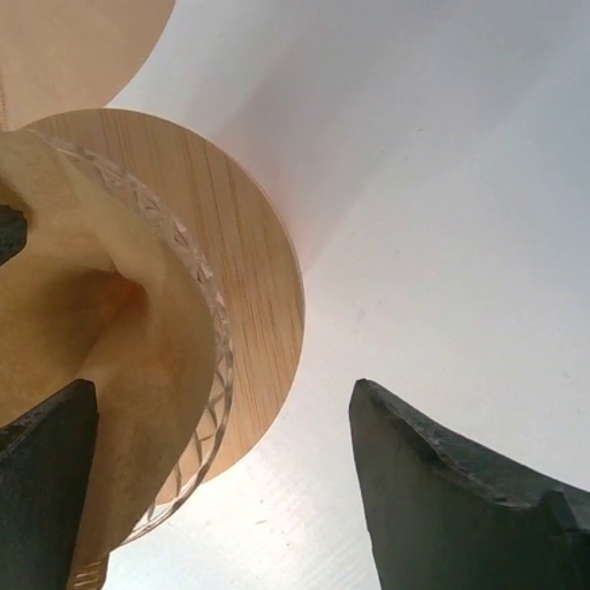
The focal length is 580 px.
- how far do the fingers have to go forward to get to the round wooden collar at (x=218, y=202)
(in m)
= 0.045
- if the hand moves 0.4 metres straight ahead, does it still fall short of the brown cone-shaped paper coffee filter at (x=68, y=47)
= No.
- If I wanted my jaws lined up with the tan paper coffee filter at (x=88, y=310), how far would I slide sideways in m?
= left: 0.039
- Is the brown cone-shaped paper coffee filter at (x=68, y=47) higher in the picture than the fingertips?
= Yes.
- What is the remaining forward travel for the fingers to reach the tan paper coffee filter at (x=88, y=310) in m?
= 0.028
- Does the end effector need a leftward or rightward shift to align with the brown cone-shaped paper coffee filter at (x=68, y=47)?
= left
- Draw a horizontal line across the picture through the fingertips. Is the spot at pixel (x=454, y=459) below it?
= Yes.
